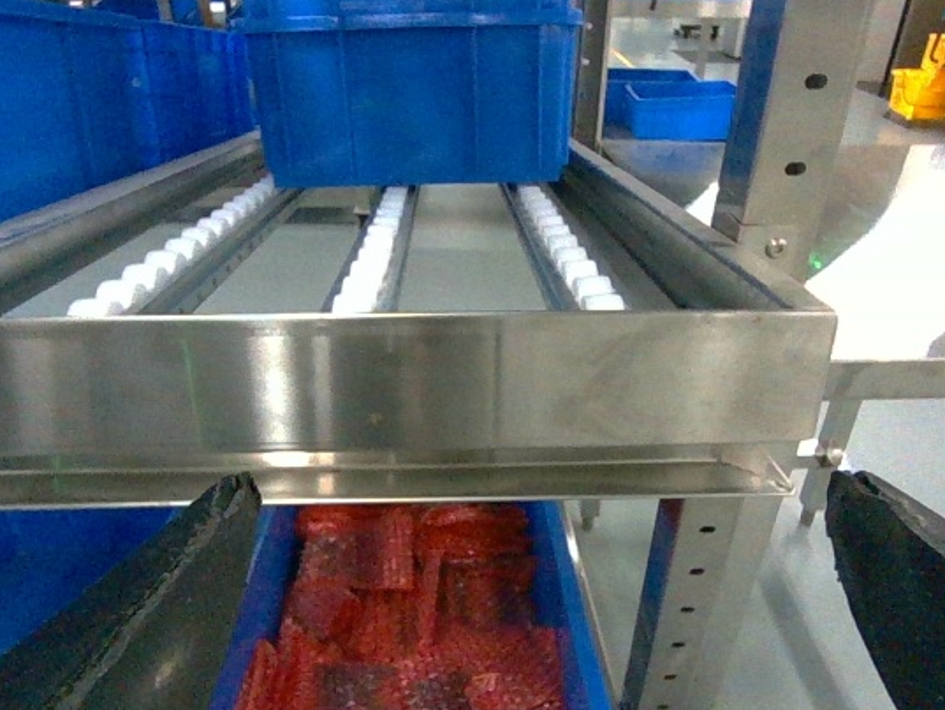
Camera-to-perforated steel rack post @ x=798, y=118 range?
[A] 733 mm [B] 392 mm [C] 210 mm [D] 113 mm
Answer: [B] 392 mm
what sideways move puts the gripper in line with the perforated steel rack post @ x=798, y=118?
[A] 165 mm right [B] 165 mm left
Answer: [A] 165 mm right
